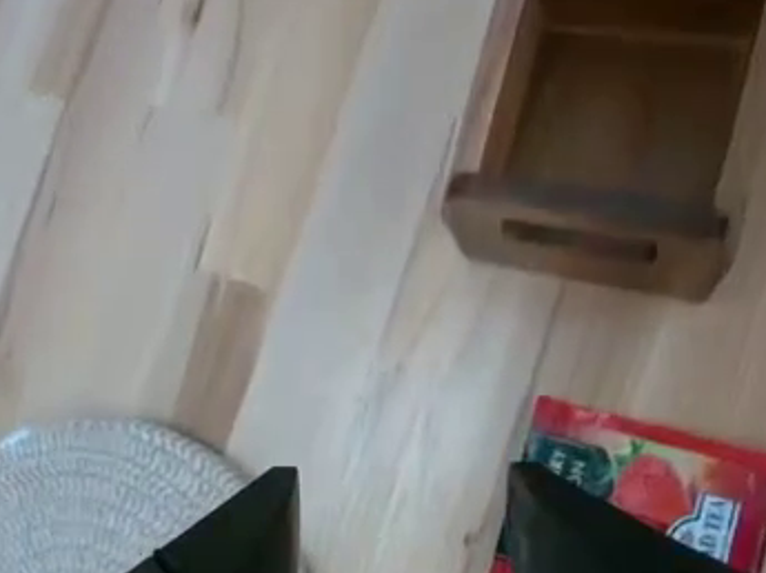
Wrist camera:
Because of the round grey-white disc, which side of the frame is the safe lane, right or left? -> right
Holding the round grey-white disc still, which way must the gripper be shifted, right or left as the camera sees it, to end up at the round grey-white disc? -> left
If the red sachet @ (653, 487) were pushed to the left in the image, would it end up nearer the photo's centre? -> yes
